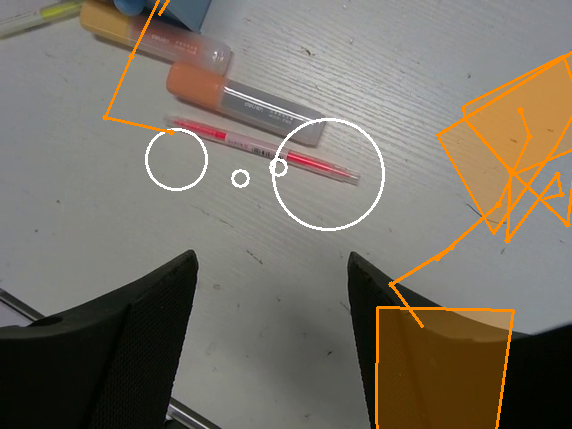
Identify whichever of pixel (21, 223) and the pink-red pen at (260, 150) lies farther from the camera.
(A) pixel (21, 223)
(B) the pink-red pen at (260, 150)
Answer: (A)
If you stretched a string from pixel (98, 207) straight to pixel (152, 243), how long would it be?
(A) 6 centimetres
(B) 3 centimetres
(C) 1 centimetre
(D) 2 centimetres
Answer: (A)
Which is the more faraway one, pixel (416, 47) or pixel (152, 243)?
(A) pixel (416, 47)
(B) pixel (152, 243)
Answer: (B)
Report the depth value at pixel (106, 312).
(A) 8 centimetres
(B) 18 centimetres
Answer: (A)
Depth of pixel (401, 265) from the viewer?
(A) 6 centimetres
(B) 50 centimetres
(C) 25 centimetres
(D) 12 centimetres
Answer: (C)
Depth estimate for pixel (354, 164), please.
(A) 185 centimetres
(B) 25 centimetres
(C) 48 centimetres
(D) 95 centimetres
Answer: (B)
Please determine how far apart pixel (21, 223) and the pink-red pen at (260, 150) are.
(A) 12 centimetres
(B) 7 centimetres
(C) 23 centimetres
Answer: (C)
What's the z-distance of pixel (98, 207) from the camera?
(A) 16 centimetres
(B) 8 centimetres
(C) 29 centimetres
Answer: (C)
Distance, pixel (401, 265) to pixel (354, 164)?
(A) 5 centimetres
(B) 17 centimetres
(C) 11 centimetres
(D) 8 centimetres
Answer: (D)
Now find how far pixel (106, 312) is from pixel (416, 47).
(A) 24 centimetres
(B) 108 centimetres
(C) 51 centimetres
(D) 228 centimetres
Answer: (A)
